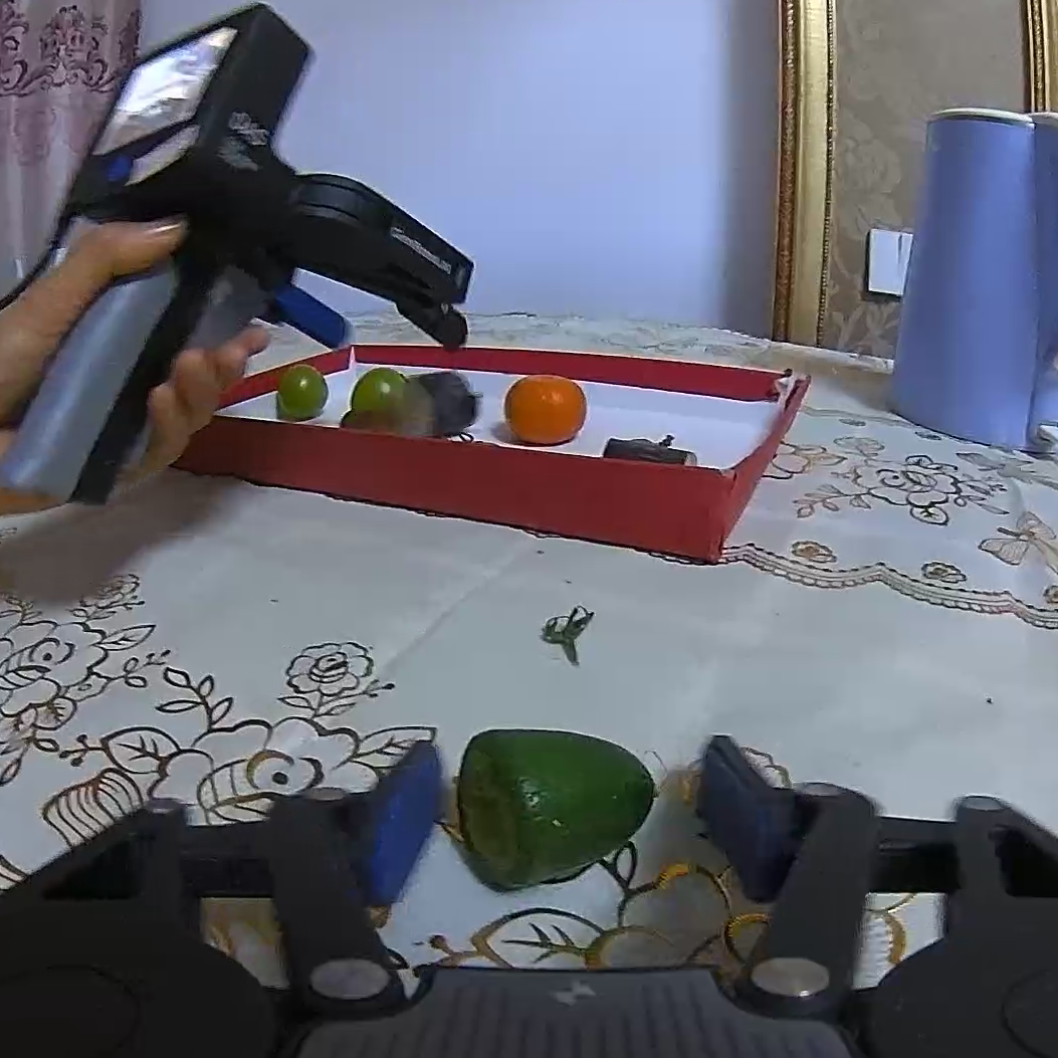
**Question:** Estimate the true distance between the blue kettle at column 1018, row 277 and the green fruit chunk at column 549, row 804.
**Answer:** It's about 18.1 inches.

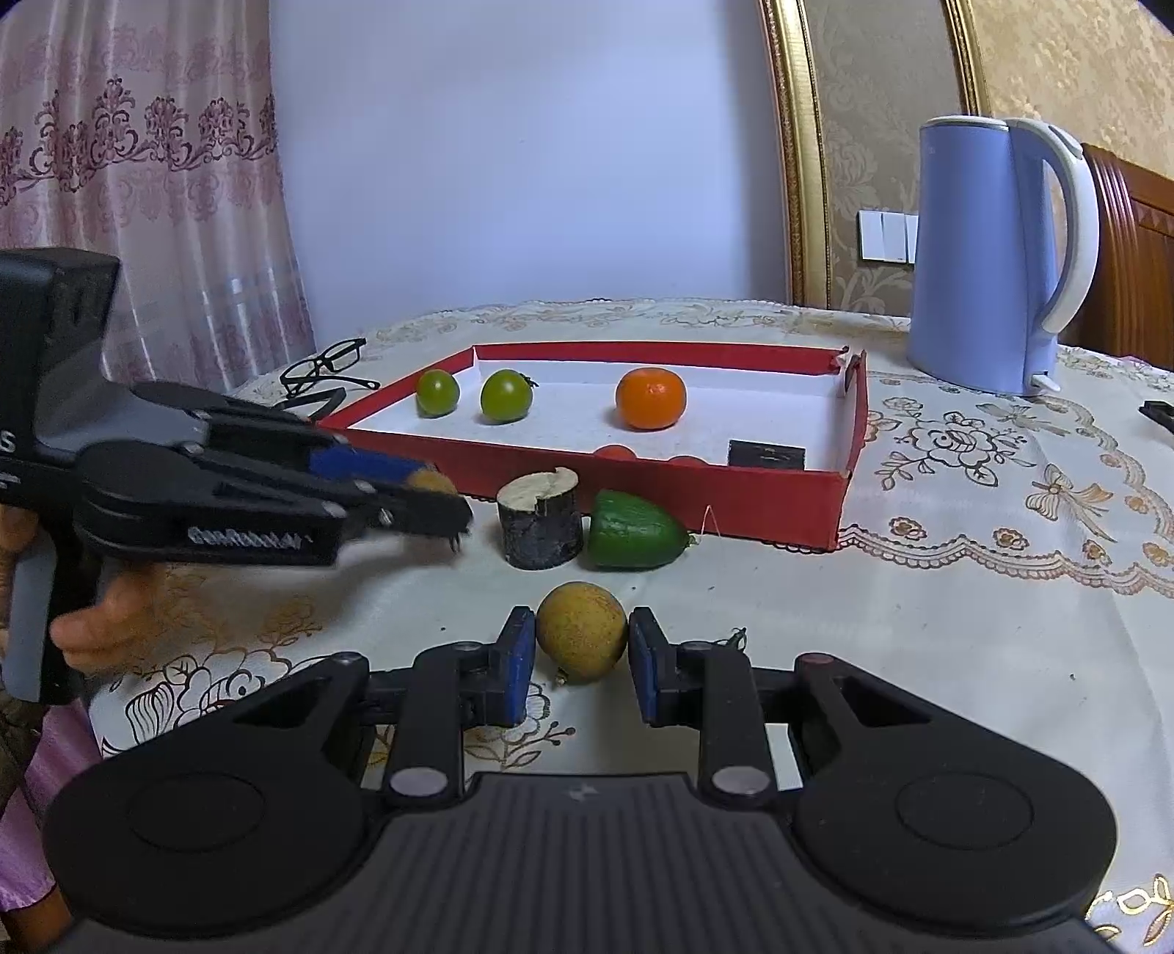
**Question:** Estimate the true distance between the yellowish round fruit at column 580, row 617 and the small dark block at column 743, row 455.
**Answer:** It's about 4.5 inches.

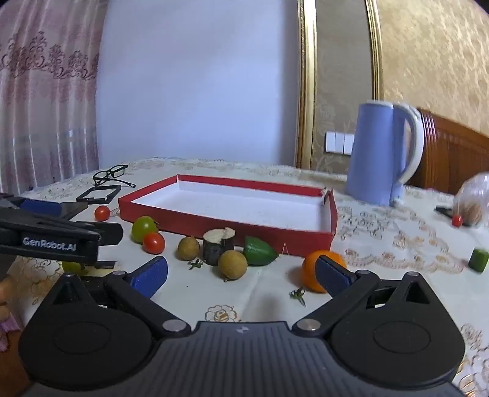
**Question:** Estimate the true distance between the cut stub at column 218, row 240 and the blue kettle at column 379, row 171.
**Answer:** It's about 15.4 inches.

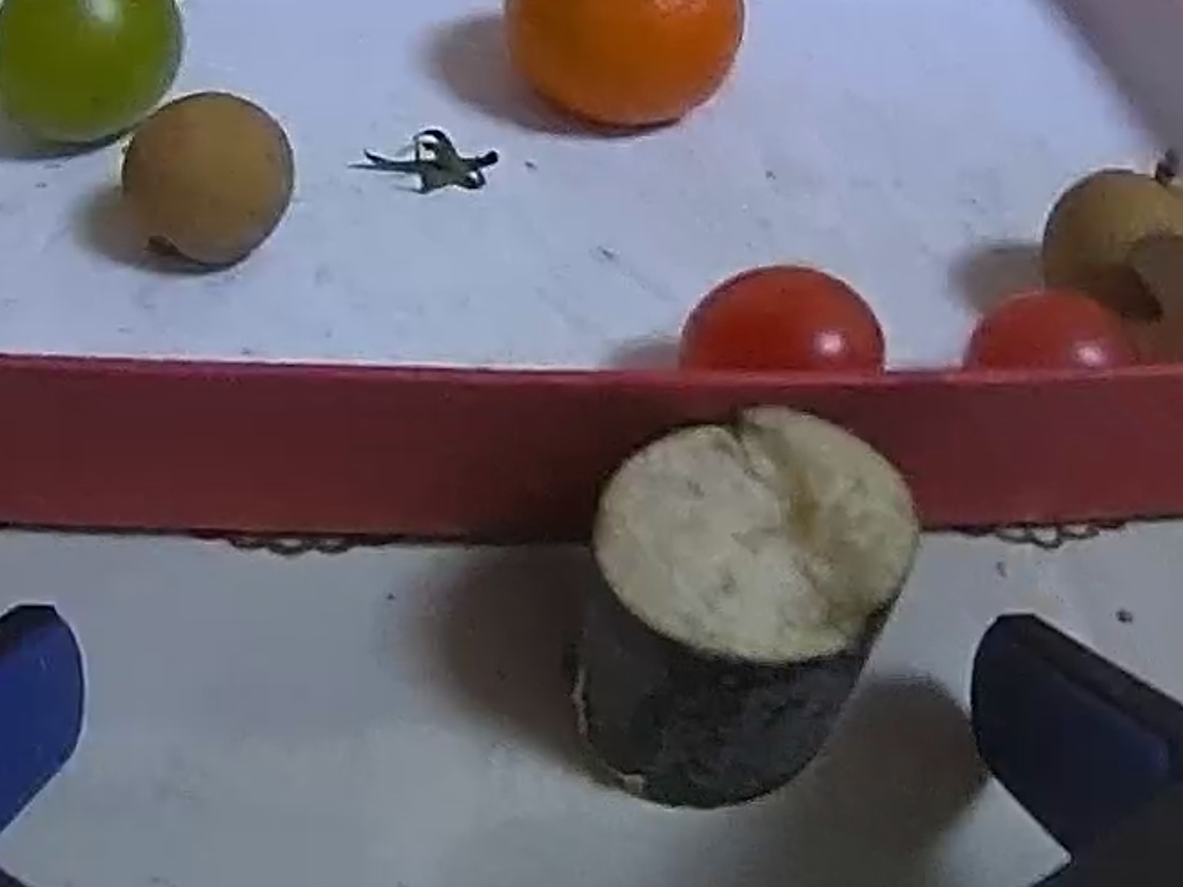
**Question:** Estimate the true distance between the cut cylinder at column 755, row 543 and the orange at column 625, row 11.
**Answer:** It's about 4.9 inches.

